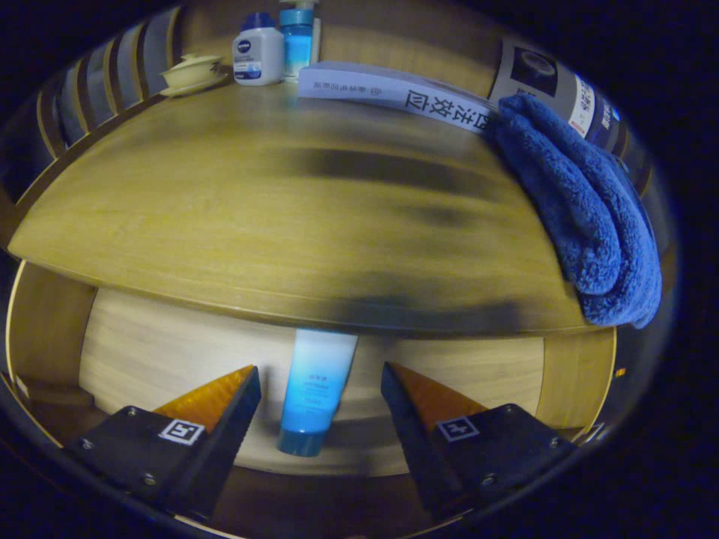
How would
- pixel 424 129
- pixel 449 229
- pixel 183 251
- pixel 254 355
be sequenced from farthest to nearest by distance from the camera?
pixel 254 355 > pixel 424 129 > pixel 449 229 > pixel 183 251

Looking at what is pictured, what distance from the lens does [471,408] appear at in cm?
8.4

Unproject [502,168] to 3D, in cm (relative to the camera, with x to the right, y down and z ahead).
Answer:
(10.4, -8.2, 13.7)

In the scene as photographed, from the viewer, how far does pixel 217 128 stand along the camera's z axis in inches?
4.33

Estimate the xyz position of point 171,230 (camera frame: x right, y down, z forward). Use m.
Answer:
(-0.068, -0.017, 0.070)

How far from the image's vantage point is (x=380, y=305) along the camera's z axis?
0.234 feet

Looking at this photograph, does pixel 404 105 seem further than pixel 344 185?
Yes

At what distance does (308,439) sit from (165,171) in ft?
0.663

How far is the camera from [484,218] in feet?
0.333

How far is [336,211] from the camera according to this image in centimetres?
8.6

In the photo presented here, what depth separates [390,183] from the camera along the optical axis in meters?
0.100

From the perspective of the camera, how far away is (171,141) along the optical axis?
0.099 metres

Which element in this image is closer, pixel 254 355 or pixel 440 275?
pixel 440 275

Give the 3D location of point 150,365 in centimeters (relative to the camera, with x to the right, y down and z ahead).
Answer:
(-18.6, 10.0, 14.3)

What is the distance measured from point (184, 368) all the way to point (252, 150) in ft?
0.651

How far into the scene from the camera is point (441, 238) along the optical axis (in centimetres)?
8.9

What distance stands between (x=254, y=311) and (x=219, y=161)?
87 mm

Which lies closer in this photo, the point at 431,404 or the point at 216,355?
the point at 431,404

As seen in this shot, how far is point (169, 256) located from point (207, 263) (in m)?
0.016

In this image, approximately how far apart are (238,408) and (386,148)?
0.554ft

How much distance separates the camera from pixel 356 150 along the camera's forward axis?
11.1cm

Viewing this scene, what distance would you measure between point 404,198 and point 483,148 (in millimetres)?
119

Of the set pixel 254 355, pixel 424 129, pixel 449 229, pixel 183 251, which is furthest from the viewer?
pixel 254 355
